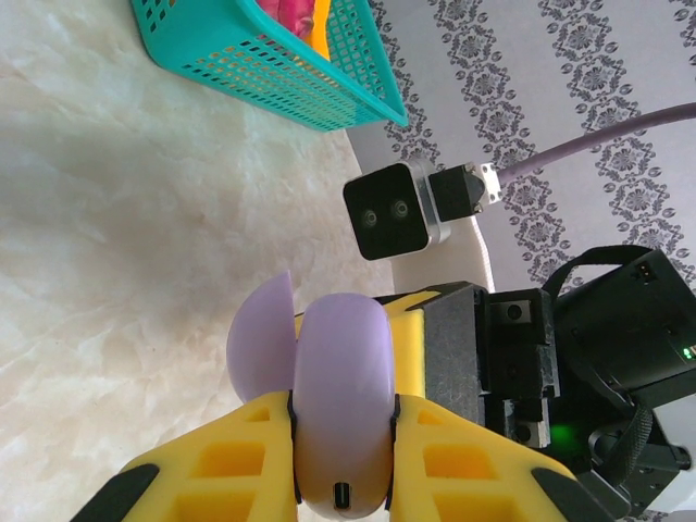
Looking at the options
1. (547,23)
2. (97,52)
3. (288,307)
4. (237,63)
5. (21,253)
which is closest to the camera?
(288,307)

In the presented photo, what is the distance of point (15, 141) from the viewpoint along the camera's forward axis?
0.210m

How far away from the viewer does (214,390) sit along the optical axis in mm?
271

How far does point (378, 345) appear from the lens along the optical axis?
87 millimetres

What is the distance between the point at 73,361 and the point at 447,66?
0.642m

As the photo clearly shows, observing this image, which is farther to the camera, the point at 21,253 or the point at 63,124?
the point at 63,124

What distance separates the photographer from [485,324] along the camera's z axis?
16.8 centimetres

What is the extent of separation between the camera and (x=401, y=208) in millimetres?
194

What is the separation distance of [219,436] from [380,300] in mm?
130

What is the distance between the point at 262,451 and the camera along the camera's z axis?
0.073 m

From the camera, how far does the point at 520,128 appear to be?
2.073ft

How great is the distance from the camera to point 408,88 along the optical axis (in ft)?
2.241

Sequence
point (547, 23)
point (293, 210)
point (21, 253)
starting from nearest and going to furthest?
point (21, 253), point (293, 210), point (547, 23)

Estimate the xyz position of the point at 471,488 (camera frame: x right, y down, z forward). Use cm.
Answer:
(1.9, 3.2, 6.1)

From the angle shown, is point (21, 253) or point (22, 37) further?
point (22, 37)

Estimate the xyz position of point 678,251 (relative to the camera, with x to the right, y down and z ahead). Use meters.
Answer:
(0.466, -0.018, 0.585)

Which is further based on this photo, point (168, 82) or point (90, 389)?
point (168, 82)

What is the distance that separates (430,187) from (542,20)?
561mm

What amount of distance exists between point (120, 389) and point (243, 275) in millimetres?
132

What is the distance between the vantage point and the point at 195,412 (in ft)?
0.827

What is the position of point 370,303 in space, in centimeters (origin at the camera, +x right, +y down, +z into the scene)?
(0.6, 0.9, 9.4)

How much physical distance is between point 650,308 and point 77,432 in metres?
0.267

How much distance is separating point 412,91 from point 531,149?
0.669 ft
